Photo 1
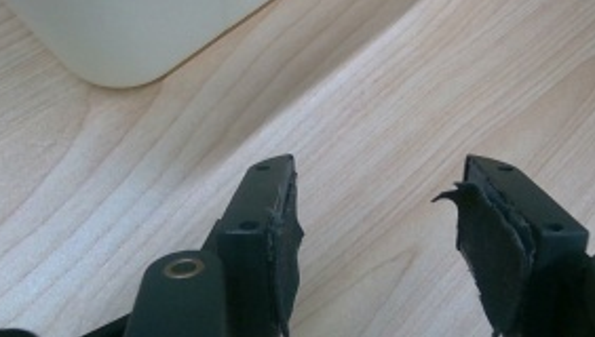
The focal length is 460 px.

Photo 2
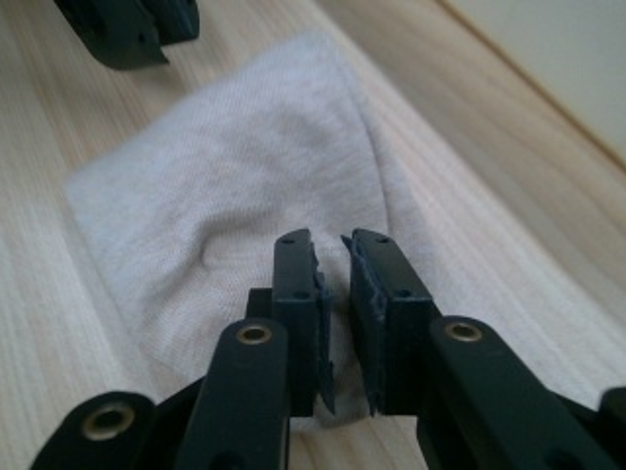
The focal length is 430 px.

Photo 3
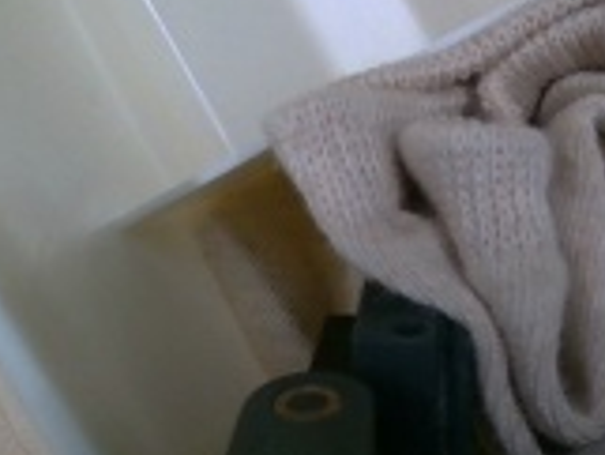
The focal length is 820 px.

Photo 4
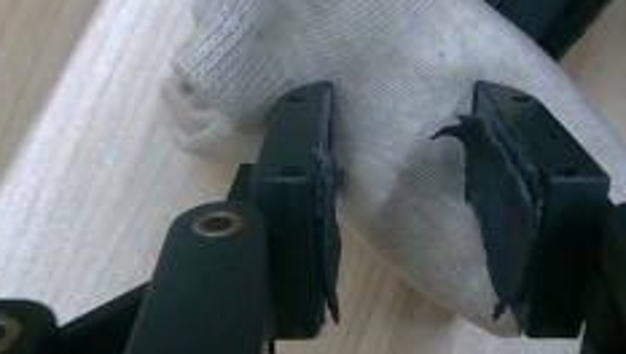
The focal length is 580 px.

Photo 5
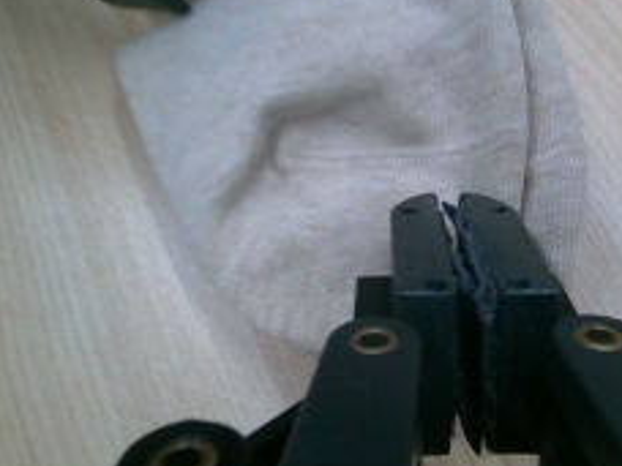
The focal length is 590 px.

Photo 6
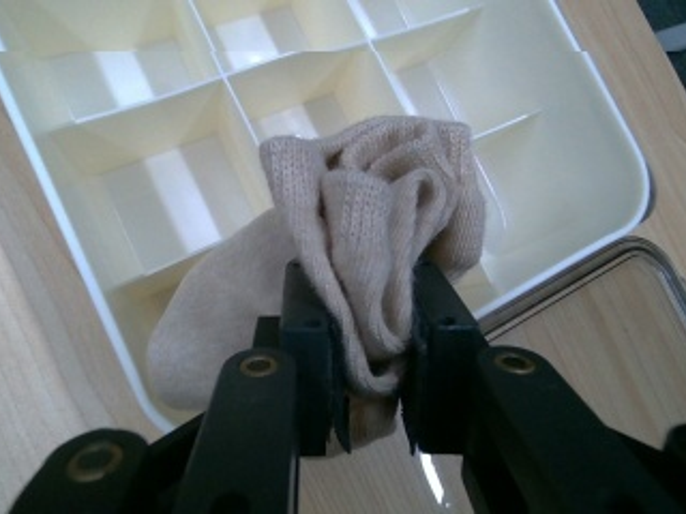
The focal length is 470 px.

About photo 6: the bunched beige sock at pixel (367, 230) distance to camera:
82 mm.
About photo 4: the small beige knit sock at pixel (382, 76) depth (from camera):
89 mm.
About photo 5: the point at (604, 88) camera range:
129 mm.
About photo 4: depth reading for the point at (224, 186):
139 mm.
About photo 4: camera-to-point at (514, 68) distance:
87 mm.
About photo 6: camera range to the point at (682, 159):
304 mm.
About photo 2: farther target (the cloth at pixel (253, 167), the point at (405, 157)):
The point at (405, 157).
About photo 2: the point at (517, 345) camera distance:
121 mm.
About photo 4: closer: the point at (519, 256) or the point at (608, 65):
The point at (519, 256).
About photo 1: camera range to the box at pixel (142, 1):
149 mm.
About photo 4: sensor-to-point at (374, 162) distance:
92 mm.
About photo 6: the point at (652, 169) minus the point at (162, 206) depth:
94 mm.
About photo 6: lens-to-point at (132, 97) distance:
205 mm.
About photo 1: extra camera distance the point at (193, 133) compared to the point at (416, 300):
24 mm.
